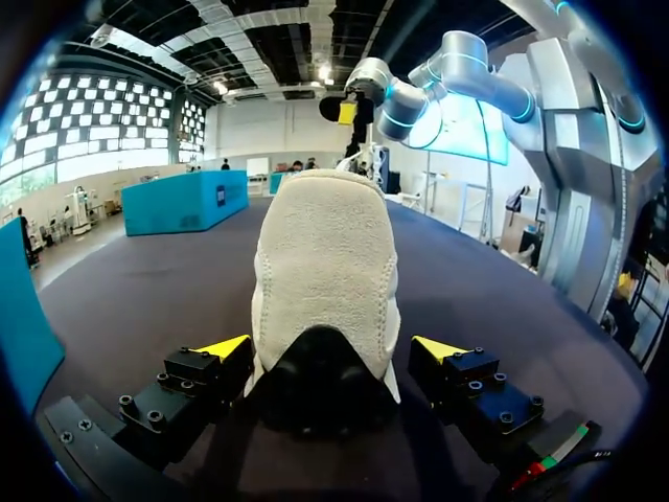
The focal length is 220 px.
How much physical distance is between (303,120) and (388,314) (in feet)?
23.08

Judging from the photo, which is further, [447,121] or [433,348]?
[447,121]

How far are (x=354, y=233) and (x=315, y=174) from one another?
24 millimetres

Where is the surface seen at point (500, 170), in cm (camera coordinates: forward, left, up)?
(241.7, -249.2, 126.9)

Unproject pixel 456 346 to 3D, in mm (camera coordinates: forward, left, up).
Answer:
(149, -100, -74)

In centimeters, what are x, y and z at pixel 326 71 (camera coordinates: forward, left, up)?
(463.4, 17.8, 520.7)

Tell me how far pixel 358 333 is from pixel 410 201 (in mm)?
4023

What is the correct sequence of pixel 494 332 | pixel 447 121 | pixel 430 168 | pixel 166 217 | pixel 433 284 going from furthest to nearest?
pixel 430 168, pixel 447 121, pixel 166 217, pixel 433 284, pixel 494 332

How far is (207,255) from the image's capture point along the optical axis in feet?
1.03

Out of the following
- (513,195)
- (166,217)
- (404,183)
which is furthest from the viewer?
(404,183)

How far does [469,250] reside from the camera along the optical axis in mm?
376

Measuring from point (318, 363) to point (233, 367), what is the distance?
0.146ft

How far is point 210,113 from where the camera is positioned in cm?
521.4

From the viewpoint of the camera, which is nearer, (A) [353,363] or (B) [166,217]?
(A) [353,363]

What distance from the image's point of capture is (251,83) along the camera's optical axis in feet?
15.66

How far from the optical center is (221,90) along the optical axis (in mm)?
4571

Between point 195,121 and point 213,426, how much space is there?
7.55m

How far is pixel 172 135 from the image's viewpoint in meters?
4.11

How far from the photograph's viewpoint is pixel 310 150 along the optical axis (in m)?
5.98

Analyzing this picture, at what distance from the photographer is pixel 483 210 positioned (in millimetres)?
2594

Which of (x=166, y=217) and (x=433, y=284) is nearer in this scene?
(x=433, y=284)

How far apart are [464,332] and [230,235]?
42.9 cm

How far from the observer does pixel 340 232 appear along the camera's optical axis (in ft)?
0.23
